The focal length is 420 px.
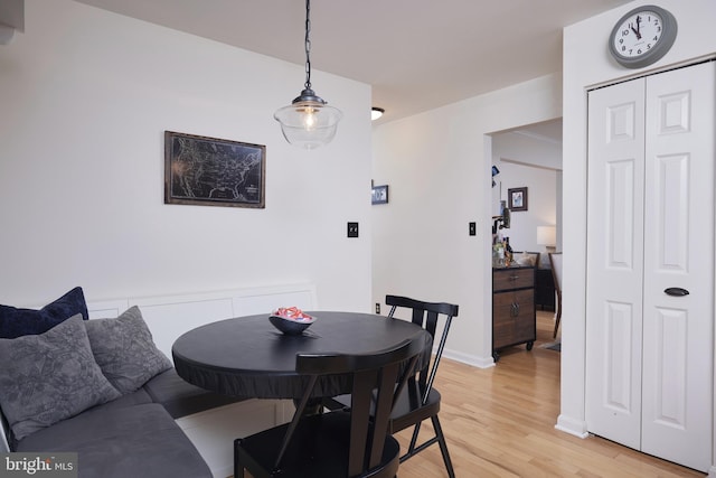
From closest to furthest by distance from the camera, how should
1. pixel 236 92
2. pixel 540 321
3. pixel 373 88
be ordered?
pixel 236 92
pixel 373 88
pixel 540 321

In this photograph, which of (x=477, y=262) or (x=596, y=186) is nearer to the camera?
(x=596, y=186)

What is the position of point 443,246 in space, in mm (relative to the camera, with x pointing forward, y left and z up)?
(4086, -840, -77)

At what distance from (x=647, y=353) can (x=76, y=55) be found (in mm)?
3422

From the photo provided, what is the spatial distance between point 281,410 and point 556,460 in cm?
146

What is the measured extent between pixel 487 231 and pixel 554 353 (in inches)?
60.5

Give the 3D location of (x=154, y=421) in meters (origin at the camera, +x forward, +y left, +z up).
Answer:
(1.51, 0.74, -0.66)

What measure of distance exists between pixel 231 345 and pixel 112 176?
1.37m

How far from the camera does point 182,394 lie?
5.91ft

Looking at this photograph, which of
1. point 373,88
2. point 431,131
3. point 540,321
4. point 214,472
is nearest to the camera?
point 214,472

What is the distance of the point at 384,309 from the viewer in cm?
477

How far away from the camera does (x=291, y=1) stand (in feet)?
7.28

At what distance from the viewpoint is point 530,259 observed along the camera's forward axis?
6.65m

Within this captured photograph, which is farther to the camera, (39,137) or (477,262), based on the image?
(477,262)

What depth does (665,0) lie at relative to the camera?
2113mm

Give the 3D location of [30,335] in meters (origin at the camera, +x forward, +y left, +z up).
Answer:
(1.65, 1.30, -0.38)

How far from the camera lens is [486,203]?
3.77 meters

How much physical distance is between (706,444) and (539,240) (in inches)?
209

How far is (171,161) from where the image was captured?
2.49m

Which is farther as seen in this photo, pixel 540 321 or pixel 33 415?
pixel 540 321

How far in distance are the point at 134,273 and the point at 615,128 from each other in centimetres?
283

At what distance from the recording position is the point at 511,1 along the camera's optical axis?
2230mm

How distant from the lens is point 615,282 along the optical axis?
92.0 inches
